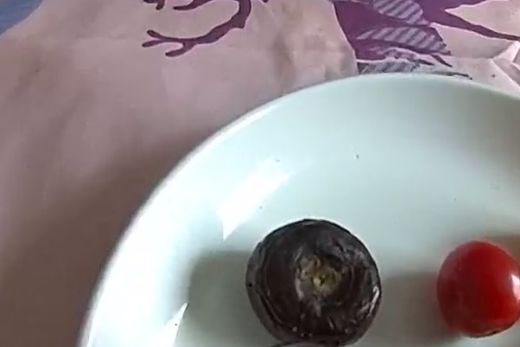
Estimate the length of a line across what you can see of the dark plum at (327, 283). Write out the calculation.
Actual size: about 4.1 cm
Endpoints: (246, 272), (381, 291)
Size in the image = sqrt((381 - 246)^2 + (291 - 272)^2) = 136 px
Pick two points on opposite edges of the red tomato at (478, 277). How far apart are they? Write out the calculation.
Actual size: about 3.0 cm
Endpoints: (472, 242), (489, 334)
Size in the image = sqrt((489 - 472)^2 + (334 - 242)^2) = 94 px
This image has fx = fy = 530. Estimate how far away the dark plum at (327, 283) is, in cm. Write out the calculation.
Depth = focal length * actual size / size in the image = 530 * 4.1 / 136 = 16.0 cm
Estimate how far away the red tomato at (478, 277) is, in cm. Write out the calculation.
Depth = focal length * actual size / size in the image = 530 * 3.0 / 94 = 16.9 cm
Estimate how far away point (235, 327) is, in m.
0.16
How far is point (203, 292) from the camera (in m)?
0.16
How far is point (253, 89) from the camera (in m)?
0.21
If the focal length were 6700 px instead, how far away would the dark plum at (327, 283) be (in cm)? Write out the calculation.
Depth = focal length * actual size / size in the image = 6700 * 4.1 / 136 = 202.0 cm
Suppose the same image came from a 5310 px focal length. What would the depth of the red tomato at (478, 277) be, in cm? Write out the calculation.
Depth = focal length * actual size / size in the image = 5310 * 3.0 / 94 = 169.5 cm
